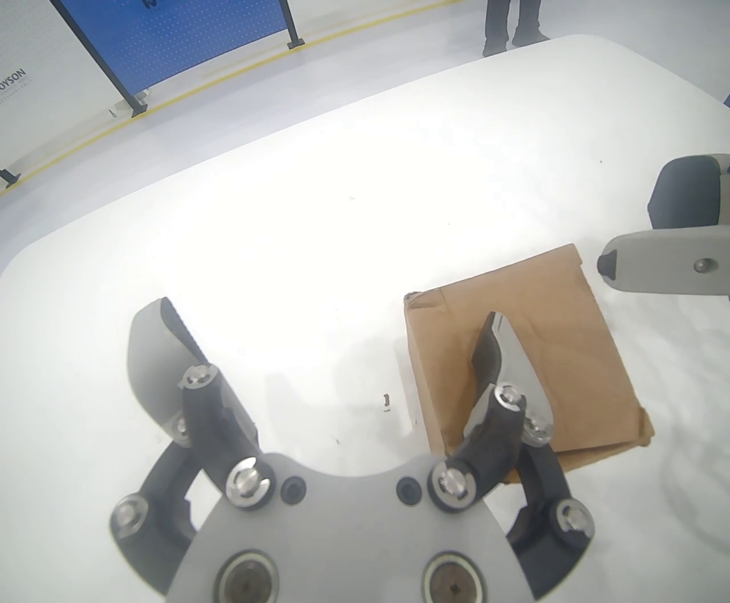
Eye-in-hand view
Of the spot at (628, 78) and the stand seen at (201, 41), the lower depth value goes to the spot at (628, 78).
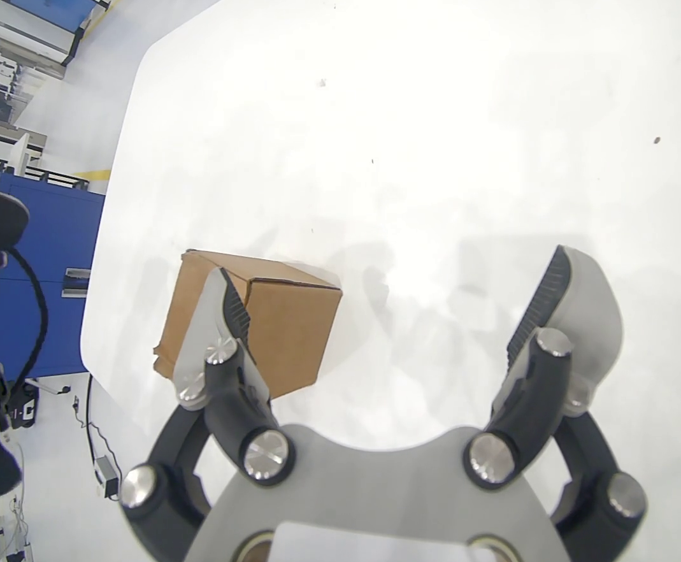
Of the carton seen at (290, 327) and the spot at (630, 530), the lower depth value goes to the spot at (630, 530).
